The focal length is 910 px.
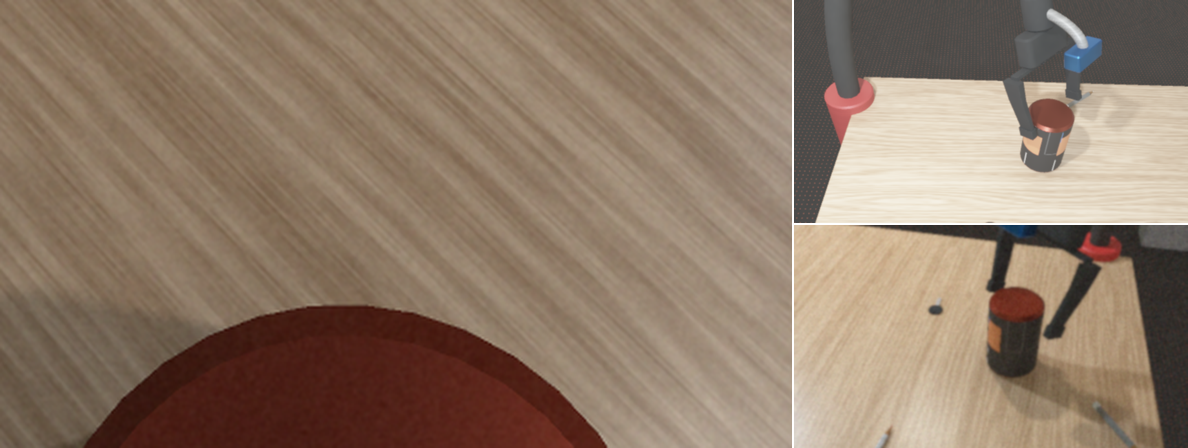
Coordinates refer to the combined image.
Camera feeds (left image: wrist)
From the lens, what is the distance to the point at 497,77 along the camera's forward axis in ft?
0.77

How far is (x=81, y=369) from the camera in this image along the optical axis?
0.687 ft

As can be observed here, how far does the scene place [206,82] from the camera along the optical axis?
226 mm

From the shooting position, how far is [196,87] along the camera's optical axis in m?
0.23

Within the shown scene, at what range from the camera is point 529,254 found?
8.87 inches

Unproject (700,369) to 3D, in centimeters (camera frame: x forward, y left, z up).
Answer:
(22.4, -7.0, -3.3)

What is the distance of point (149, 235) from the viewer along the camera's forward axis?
0.22m

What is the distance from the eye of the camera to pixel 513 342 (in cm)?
22.1

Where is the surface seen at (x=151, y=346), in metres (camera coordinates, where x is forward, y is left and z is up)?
(0.212, 0.058, -0.029)

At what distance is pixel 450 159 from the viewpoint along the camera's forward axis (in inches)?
8.97

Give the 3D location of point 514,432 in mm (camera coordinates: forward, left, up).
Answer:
(108, -13, -24)

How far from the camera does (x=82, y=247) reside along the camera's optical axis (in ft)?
0.70
